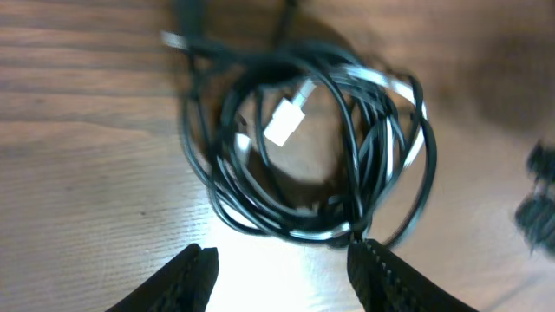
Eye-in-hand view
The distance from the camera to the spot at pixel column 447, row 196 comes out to 22.5 cm.
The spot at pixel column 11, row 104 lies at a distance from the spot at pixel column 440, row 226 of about 29.9 cm.
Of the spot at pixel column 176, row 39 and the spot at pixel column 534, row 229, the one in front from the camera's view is the spot at pixel column 534, row 229.
